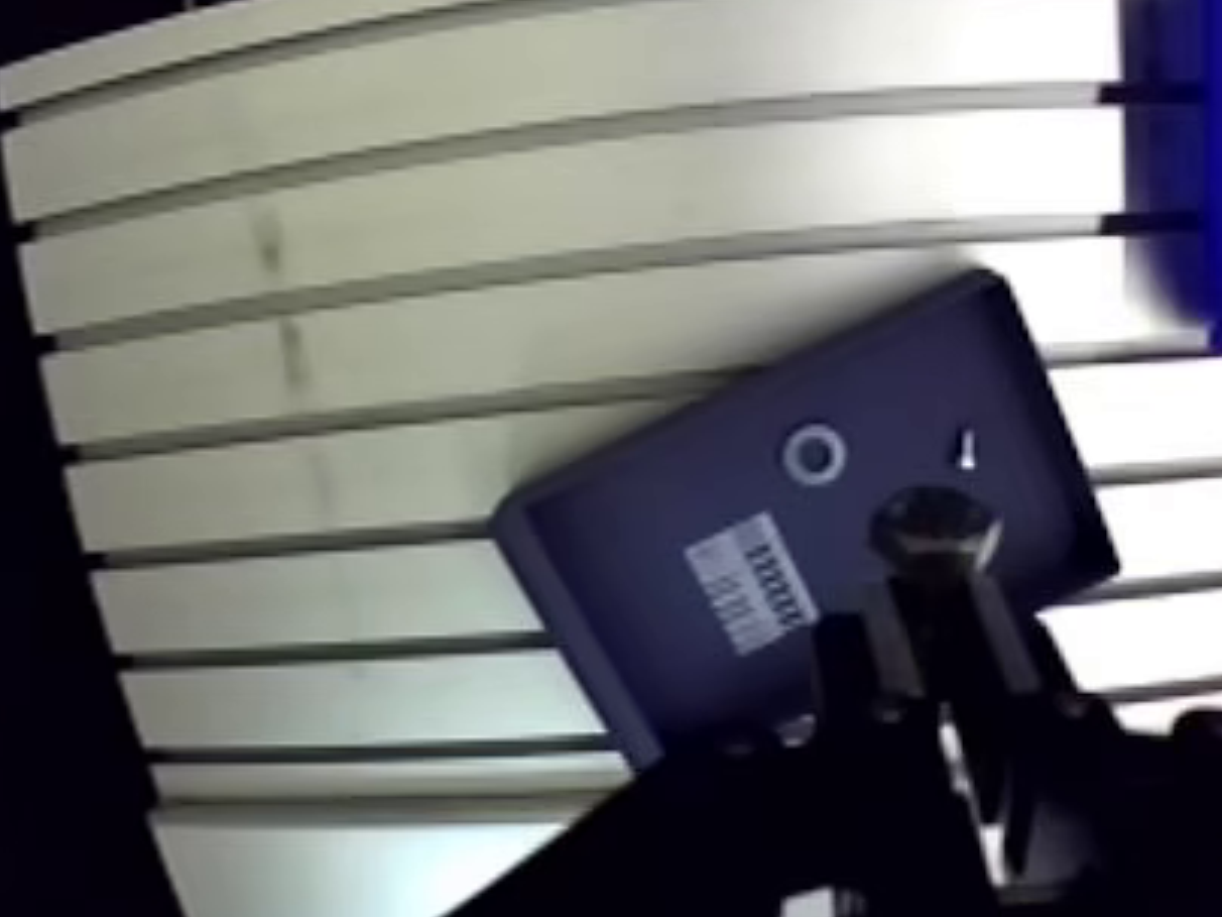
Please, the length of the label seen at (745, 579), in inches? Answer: 2.0 in
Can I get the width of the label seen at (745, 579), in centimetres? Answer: 3.6 cm
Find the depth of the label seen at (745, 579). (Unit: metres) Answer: 0.455 m
